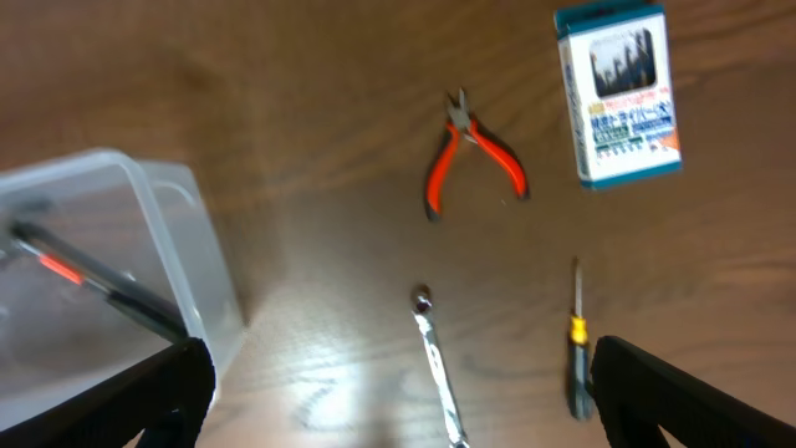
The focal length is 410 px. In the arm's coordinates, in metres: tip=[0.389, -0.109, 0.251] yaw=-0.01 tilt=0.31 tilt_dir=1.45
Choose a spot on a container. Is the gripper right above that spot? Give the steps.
Container: at (120, 205)
Spot straight below the gripper: (385, 225)
Error right in the image ≈ -0.231 m
Error up in the image ≈ 0.016 m
Image right, in the arm's axes = (cos(yaw), sin(yaw)) = (cos(-0.01), sin(-0.01)) = (1.000, -0.010)
Image up, in the arm's axes = (-sin(yaw), cos(yaw)) = (0.010, 1.000)
Move = error right × image right + error up × image up = -0.231 × (1.000, -0.010) + 0.016 × (0.010, 1.000) = (-0.231, 0.018) m
Target = tip + move = (0.389, -0.109) + (-0.231, 0.018) = (0.158, -0.091) m
Distance to move = √((-0.231)² + 0.018²) = 0.232 m
Lined up (within 0.02 m)? 0.232 ≥ 0.02, so no
